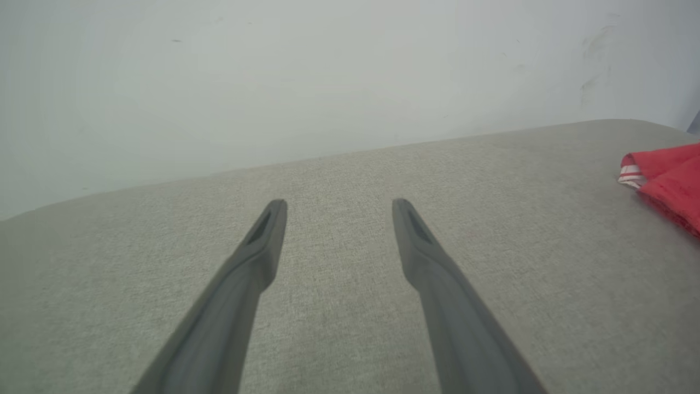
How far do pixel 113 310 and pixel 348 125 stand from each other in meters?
0.45

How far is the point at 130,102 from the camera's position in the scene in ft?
1.45

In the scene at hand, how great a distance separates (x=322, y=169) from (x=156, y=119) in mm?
345

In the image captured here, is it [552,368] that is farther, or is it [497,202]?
[497,202]

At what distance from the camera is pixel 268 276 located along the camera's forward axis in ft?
0.27

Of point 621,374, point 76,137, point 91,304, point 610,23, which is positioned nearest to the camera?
point 621,374

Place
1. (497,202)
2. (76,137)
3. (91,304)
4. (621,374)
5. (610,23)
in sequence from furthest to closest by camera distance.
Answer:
(610,23) > (76,137) > (497,202) > (91,304) > (621,374)

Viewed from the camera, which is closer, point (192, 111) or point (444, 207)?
point (444, 207)

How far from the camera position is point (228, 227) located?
0.833ft

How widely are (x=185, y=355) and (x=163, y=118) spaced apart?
534 millimetres

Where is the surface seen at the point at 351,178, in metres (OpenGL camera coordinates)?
(0.002, 0.012, -0.320)

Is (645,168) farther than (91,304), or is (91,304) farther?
(645,168)

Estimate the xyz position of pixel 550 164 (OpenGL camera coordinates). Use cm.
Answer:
(24.5, 2.8, -31.8)

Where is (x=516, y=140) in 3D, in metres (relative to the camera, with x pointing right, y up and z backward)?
(0.250, 0.070, -0.394)

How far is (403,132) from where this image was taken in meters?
0.57

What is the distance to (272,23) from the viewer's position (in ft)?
1.40

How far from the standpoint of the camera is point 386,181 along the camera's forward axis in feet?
1.00

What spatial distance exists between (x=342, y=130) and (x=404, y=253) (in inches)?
18.85

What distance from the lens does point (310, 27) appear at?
1.449 ft

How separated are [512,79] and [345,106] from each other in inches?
14.44

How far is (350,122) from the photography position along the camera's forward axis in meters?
0.54

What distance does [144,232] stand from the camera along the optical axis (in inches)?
10.19

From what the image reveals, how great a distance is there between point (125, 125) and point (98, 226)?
27.0cm
